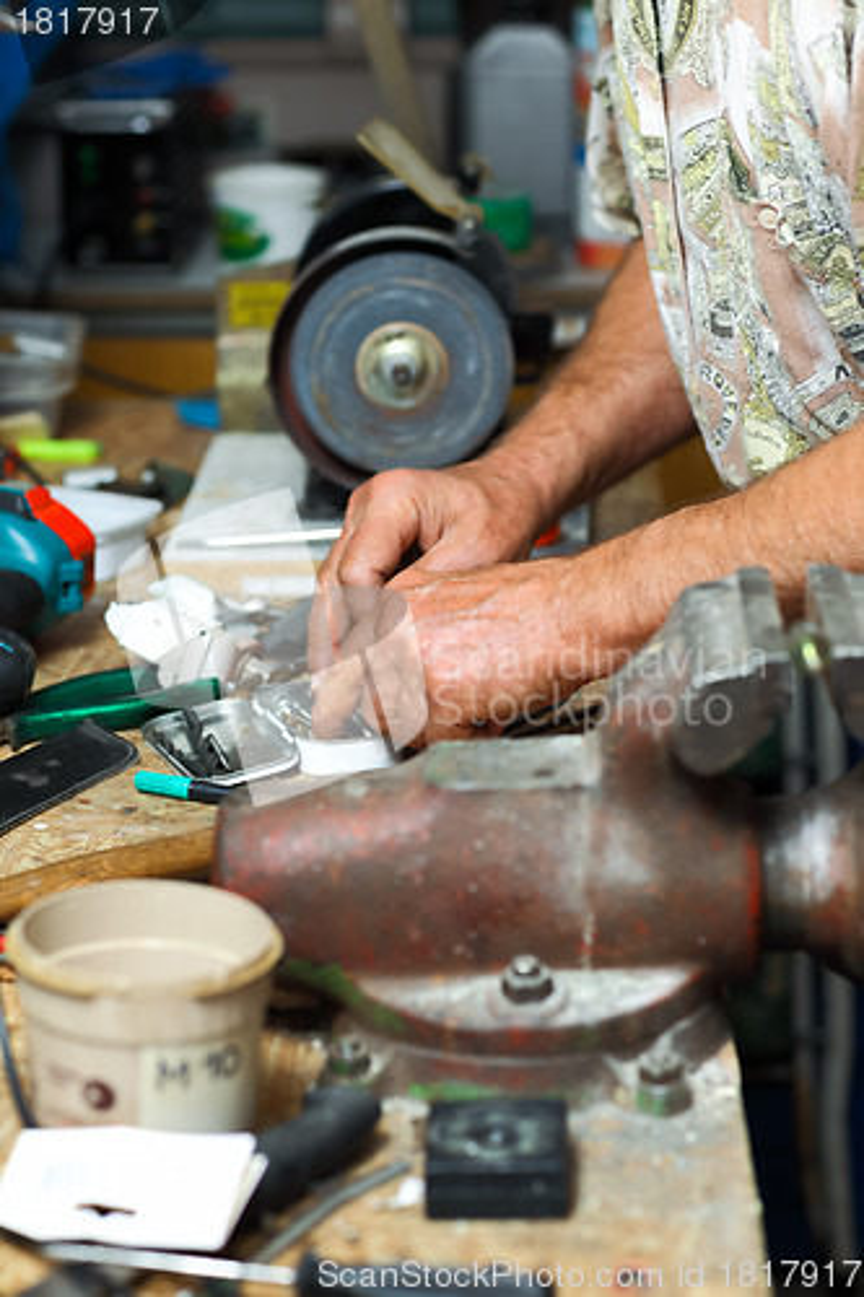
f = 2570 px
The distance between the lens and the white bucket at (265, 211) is 2.55 meters.
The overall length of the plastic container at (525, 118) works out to 0.27 meters.
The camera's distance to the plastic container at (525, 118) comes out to 3.02 meters.
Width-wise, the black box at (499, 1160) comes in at 0.07 meters.
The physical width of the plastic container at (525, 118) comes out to 0.13 meters.
